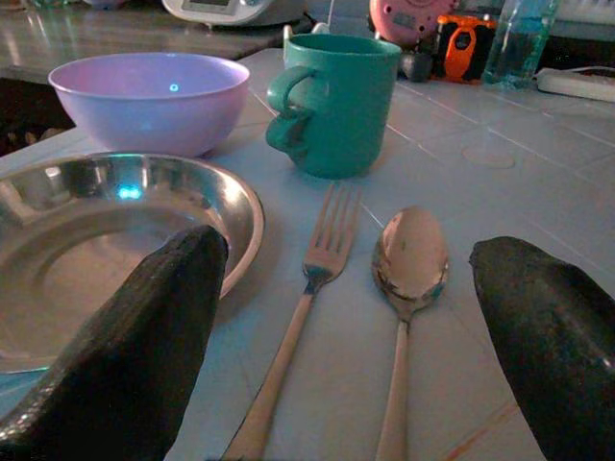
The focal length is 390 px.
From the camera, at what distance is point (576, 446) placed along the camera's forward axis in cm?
6.4

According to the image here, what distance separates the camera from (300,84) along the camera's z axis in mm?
244

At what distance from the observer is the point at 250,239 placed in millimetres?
188

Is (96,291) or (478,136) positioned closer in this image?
(96,291)

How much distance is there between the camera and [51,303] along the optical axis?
0.581 ft

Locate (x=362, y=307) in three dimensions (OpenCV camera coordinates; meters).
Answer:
(0.027, 0.038, 0.183)

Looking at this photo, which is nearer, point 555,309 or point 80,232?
point 555,309

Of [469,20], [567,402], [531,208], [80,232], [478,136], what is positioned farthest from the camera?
[469,20]

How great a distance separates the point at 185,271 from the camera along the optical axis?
0.08 metres

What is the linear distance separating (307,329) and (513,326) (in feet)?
0.34

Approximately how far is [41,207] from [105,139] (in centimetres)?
6.2

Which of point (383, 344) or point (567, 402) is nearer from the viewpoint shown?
point (567, 402)

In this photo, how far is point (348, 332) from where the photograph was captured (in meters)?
0.17

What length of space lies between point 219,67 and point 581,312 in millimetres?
330

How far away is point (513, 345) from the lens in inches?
3.16

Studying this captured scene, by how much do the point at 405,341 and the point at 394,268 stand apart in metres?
0.04

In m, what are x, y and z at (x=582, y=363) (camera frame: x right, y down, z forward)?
(0.044, 0.022, 0.062)

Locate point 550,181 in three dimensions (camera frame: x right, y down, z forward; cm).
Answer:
(19.8, -3.7, 31.4)

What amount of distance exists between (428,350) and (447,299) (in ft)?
0.12

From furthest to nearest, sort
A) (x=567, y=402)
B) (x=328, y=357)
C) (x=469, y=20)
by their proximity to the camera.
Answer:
(x=469, y=20), (x=328, y=357), (x=567, y=402)

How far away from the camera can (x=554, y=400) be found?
68mm

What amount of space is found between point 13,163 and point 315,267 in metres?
0.24

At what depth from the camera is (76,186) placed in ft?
0.76
